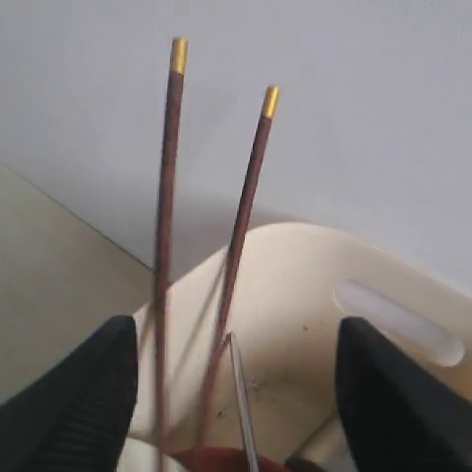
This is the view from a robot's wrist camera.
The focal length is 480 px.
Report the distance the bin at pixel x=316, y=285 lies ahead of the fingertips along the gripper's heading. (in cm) 16.7 centimeters
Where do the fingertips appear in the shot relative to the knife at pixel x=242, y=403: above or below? Above
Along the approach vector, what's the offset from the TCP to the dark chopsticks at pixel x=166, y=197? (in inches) 10.1 inches
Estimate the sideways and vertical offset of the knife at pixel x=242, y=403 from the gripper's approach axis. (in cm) Right 0.5 centimeters / down 15.9 centimeters
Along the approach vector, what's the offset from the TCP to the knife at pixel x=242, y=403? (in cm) 16.3 centimeters
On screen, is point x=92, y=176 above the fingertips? Yes
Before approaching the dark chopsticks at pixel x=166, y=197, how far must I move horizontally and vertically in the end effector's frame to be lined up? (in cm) Left 5.1 centimeters / down 4.3 centimeters
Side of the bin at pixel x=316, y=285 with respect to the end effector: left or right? Right
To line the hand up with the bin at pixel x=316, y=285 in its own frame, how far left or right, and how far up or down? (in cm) Right 5.1 centimeters / down 7.2 centimeters
